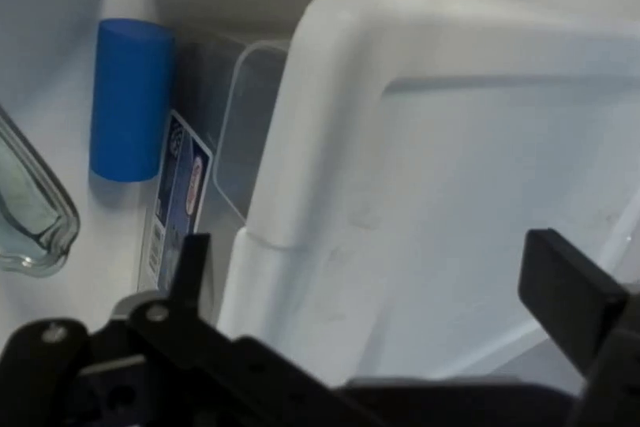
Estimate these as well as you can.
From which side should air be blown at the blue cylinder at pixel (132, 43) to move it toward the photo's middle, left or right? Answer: left
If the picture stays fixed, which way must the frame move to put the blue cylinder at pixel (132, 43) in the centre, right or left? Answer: left
